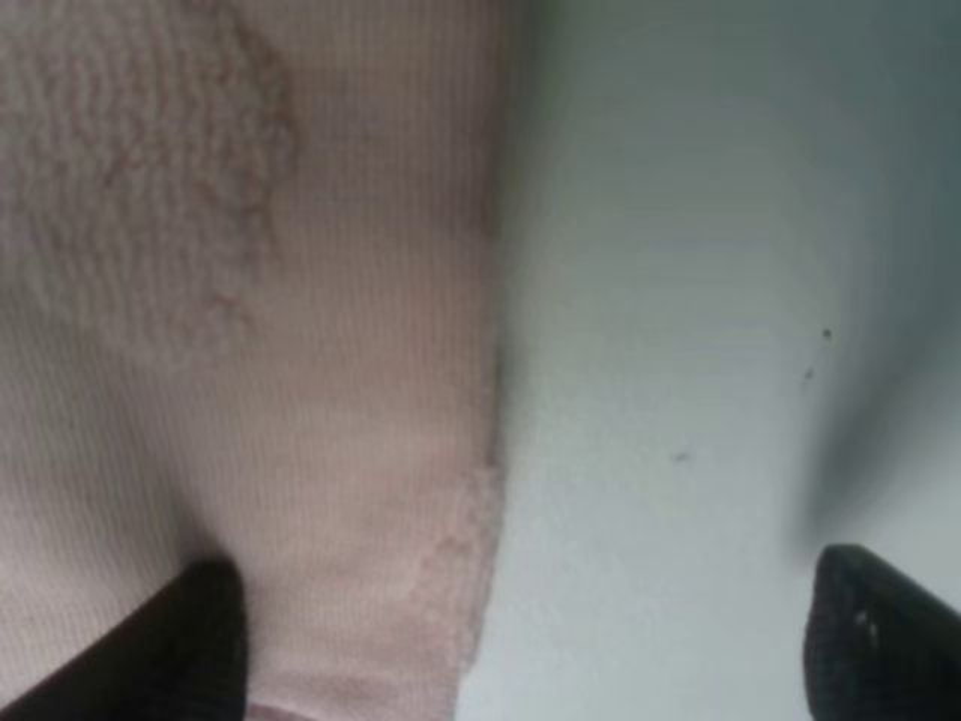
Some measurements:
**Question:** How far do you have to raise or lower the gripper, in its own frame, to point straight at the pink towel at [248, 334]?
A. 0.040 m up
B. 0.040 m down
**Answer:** A. 0.040 m up

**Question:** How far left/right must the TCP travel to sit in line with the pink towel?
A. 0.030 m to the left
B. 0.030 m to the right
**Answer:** A. 0.030 m to the left

